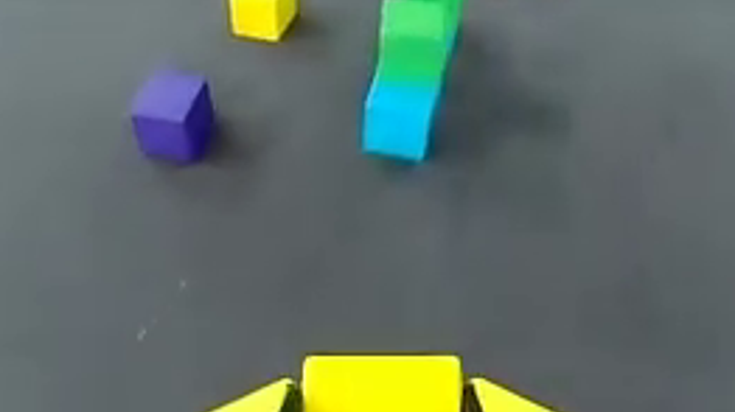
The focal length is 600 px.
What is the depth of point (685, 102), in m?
0.334
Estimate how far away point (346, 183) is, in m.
0.274
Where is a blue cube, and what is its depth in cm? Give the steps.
Location: (399, 110)
Opposite edges: (391, 154), (405, 83)
Apparent size = √((405 − 391)² + (154 − 83)²) = 72 px
Physical size ≈ 3.5 cm
Depth = focal length × physical size ÷ apparent size = 600 × 3.5 ÷ 72 = 29.2 cm
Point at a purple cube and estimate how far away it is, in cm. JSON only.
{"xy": [175, 116], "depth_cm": 25.4}
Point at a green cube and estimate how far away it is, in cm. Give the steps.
Location: (413, 26)
Opposite edges: (411, 83), (417, 2)
Apparent size = √((417 − 411)² + (83 − 2)²) = 81 px
Physical size ≈ 3.8 cm
Depth = focal length × physical size ÷ apparent size = 600 × 3.8 ÷ 81 = 28.1 cm
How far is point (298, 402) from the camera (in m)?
0.101
